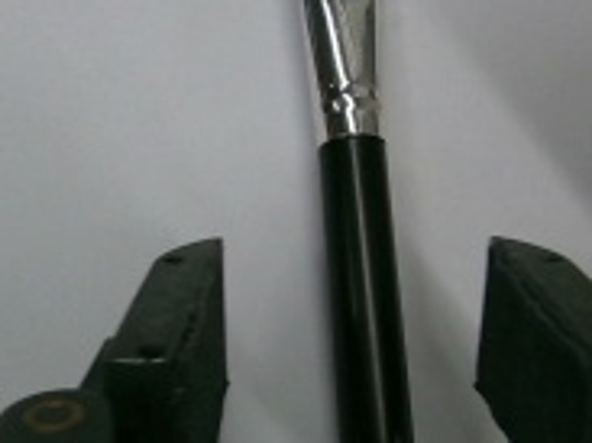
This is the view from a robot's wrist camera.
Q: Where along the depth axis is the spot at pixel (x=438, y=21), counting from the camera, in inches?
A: That's 5.5 in.
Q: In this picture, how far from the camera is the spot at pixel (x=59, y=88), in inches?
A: About 5.2 in from the camera.
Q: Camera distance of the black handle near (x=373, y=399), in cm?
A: 10.9 cm.
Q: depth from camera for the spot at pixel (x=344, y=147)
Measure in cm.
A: Approximately 12.2 cm.
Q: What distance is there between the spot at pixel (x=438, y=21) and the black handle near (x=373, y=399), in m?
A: Around 0.075 m.
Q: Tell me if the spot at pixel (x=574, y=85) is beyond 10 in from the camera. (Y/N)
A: N.
